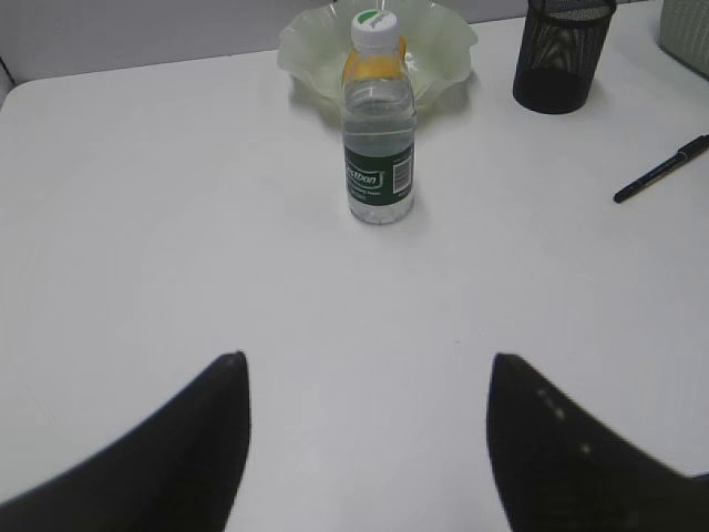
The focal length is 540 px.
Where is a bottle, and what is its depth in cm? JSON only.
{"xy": [377, 133], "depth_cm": 40.7}
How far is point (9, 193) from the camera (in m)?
0.529
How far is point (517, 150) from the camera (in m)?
0.538
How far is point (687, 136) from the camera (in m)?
0.540
